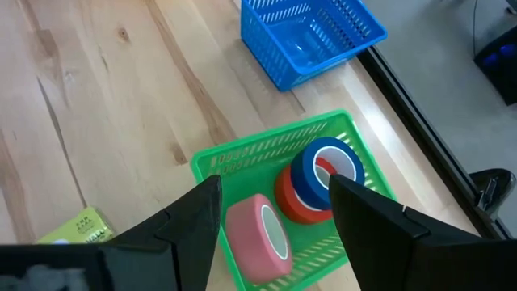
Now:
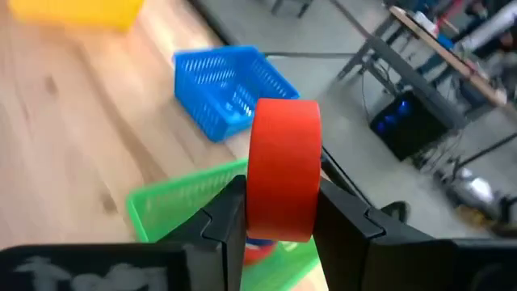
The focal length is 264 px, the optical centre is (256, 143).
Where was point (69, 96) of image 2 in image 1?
[139, 44]
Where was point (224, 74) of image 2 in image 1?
[296, 9]
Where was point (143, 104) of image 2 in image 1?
[209, 50]
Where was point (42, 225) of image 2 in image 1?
[125, 171]
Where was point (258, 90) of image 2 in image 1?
[335, 27]
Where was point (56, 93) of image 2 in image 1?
[128, 42]
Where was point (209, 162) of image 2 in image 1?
[275, 113]
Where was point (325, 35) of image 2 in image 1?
out of view
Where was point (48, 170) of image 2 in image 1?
[126, 120]
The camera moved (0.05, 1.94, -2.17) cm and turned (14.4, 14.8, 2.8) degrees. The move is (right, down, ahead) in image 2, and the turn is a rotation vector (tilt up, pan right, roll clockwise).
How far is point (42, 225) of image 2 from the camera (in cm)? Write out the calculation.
In image 1: (125, 171)
Lens distortion: small
With the camera's turn undone = (125, 171) rotated by (-14.4, -14.8, -2.8) degrees = (14, 265)
Shift in y = 265 - 225 = 40 px
Pixels from centre = 265 - 143 = 122 px
Depth = (focal length * move down - pixels from centre * move ahead) / shift = (264 * 1.94 - 122 * (-2.17)) / 40 = (512.16 - (-264.74)) / 40 = 776.9 / 40 = 19.4 cm
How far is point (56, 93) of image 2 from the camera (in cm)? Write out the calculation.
In image 1: (128, 42)
Lens distortion: small
With the camera's turn undone = (128, 42) rotated by (-14.4, -14.8, -2.8) degrees = (38, 111)
Shift in x = 38 - 56 = -18 px
Pixels from centre = 38 - 256 = -218 px
Depth = (focal length * move right - pixels from centre * move ahead) / shift = (264 * 0.05 - (-218) * (-2.17)) / (-18) = (13.2 - 473.06) / (-18) = -459.86 / (-18) = 25.5 cm
